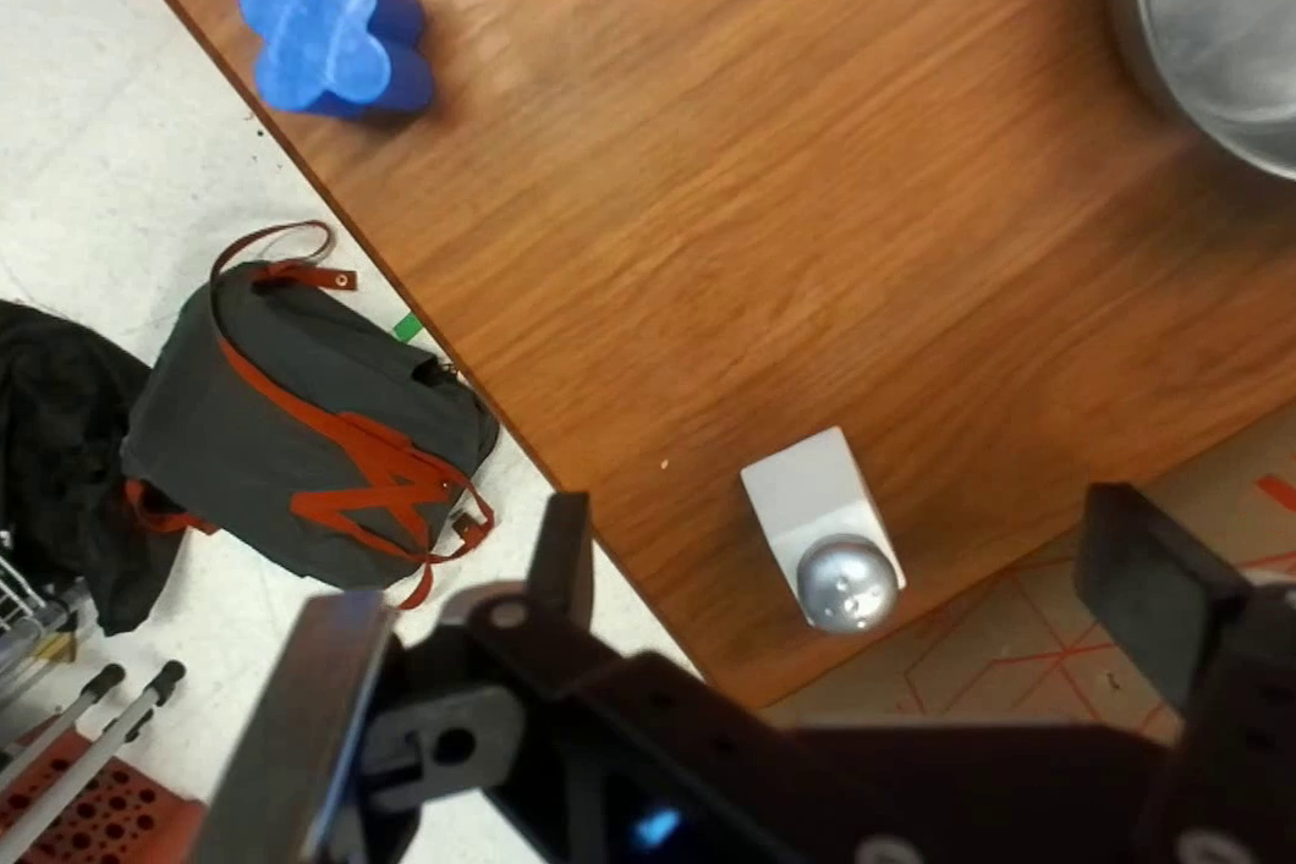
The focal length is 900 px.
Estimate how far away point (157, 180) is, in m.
0.958
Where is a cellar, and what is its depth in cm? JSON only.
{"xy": [819, 496], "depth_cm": 26.9}
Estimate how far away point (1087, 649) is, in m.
0.304
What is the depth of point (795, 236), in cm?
27.7
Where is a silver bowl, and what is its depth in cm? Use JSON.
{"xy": [1266, 94], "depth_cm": 26.0}
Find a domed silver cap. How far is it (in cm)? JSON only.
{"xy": [847, 584], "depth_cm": 23.9}
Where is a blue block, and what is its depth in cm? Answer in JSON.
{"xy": [342, 44], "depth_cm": 22.6}
